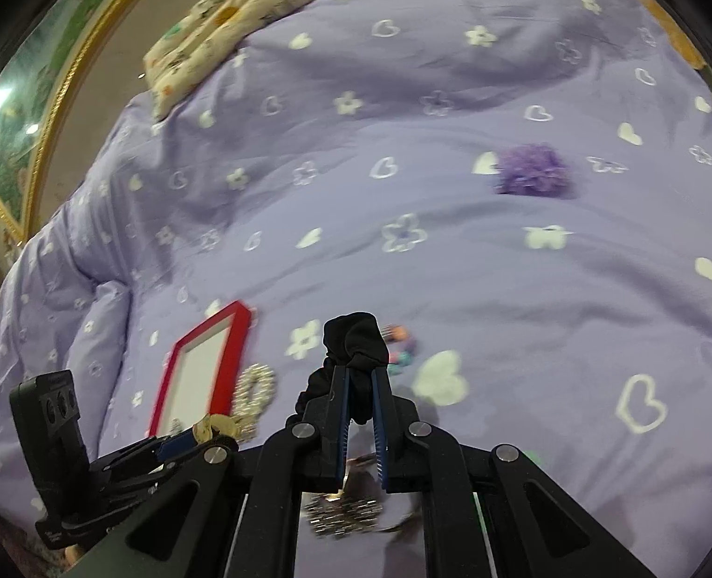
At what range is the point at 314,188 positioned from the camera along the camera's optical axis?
1.418 ft

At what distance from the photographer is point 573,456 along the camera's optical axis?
0.099 meters

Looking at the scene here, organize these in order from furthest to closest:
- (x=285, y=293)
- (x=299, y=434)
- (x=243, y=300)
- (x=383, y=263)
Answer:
(x=243, y=300) → (x=285, y=293) → (x=383, y=263) → (x=299, y=434)

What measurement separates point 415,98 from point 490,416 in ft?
1.370

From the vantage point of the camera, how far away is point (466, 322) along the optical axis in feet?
0.637

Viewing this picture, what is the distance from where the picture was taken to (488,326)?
0.182 metres

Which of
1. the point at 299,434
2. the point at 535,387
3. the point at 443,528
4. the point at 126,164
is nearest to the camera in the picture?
the point at 443,528

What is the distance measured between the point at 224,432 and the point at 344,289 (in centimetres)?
17.5

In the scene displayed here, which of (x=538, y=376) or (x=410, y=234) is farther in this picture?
(x=410, y=234)

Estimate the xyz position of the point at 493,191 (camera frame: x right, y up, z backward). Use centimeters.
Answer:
(13.7, 9.9, -25.2)

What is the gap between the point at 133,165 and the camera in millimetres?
452

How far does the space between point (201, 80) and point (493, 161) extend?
0.579 meters

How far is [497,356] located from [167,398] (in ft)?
1.583

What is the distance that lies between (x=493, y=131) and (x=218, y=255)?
1.684ft

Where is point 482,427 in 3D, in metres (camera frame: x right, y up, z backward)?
(0.076, -0.082, -0.146)

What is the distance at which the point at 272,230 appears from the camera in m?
0.442

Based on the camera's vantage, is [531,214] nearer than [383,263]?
Yes

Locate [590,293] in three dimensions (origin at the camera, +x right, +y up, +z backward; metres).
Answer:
(0.155, -0.001, -0.143)

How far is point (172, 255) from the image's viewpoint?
0.560 metres

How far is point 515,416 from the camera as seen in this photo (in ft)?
0.453

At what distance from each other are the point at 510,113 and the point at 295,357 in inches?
16.48

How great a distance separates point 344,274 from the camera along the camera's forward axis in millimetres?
300

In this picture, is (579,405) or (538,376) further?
(538,376)
